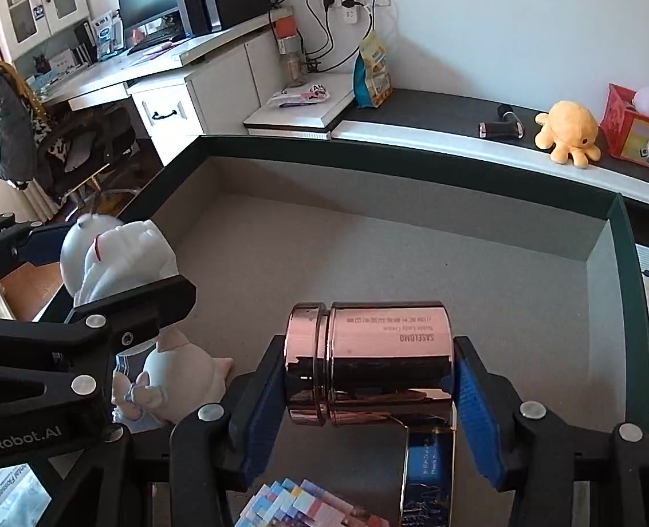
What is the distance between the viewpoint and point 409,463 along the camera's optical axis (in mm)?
114

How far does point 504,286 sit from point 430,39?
1066 millimetres

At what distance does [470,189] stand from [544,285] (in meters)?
0.07

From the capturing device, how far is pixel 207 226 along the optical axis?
24.9 cm

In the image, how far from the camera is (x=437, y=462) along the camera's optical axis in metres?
0.11

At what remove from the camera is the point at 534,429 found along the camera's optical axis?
0.06 meters

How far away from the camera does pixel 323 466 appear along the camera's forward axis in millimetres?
135

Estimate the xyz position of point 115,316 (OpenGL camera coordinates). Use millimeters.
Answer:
(-70, -18, -102)

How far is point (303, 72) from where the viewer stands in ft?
3.71

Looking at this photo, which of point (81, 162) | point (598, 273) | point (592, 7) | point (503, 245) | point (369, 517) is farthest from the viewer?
point (81, 162)

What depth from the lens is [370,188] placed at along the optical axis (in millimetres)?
210

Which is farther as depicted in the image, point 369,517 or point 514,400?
point 369,517

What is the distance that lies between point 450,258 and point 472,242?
2.0cm

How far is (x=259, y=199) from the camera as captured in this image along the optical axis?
0.26 m

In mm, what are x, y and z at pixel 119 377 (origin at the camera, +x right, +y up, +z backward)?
(-91, -49, -130)

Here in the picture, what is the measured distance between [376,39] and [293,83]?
1.084 feet

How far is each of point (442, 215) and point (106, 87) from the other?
125.3 centimetres

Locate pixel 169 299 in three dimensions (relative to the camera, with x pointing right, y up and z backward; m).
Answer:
(-0.057, -0.013, -0.120)

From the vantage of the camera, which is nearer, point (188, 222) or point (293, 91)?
point (188, 222)

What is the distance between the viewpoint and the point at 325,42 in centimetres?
107.0

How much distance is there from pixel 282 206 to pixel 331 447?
0.17 m

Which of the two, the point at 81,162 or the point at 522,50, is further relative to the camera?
the point at 81,162

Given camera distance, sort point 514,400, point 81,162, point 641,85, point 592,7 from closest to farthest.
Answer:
1. point 514,400
2. point 592,7
3. point 641,85
4. point 81,162
